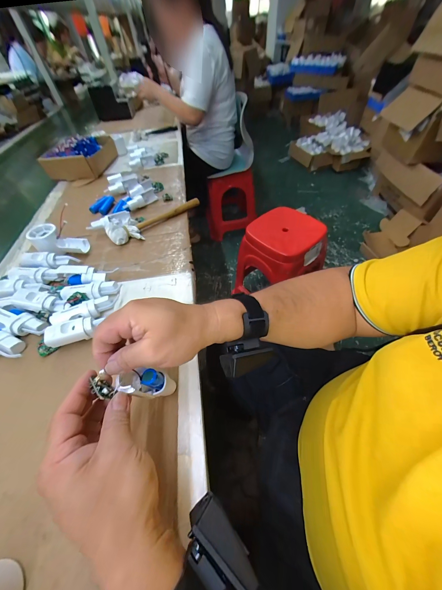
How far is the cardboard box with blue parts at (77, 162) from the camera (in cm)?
78.8
